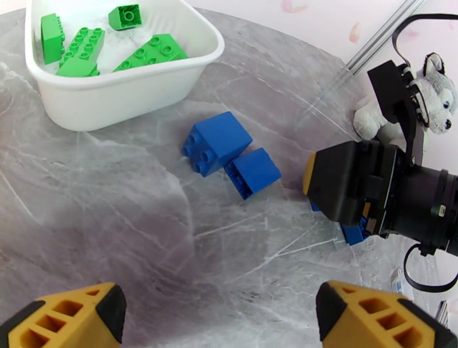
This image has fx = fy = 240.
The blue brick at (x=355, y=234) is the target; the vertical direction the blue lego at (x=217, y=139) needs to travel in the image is down.
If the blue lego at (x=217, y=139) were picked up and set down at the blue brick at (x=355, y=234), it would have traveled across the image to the right.
